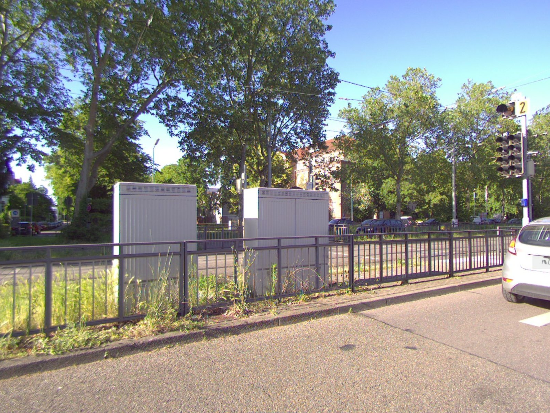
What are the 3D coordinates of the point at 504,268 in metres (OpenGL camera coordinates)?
(3.62, -0.94, -5.34)

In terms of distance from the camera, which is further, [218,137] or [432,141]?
[432,141]

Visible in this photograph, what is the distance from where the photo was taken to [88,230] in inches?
723

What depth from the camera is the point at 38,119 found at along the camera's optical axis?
20974 millimetres

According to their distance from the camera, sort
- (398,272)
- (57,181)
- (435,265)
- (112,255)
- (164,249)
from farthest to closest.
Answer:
(57,181) > (435,265) > (398,272) > (164,249) > (112,255)

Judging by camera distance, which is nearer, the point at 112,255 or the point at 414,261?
the point at 112,255

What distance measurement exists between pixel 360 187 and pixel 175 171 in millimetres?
36480

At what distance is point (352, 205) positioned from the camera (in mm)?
58217

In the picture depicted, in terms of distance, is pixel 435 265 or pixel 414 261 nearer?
pixel 435 265

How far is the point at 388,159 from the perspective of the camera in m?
42.3

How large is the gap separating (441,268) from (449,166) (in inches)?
1573

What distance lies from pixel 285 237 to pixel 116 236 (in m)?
2.47

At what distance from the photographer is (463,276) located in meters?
6.71

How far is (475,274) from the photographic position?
23.3 ft

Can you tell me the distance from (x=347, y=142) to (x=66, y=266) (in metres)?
33.2

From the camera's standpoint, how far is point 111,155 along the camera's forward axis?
3870 centimetres

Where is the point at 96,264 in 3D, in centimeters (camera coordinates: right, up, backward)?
(-491, -154, -931)

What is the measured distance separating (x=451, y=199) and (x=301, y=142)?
20350mm

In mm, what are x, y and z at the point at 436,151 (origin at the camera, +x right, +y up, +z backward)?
(21680, 7084, -45463)

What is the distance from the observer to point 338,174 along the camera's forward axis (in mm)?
31977

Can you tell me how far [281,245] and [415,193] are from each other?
198 feet

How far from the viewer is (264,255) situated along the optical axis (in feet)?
17.2

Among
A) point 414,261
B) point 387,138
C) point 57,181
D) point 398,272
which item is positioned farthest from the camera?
point 57,181
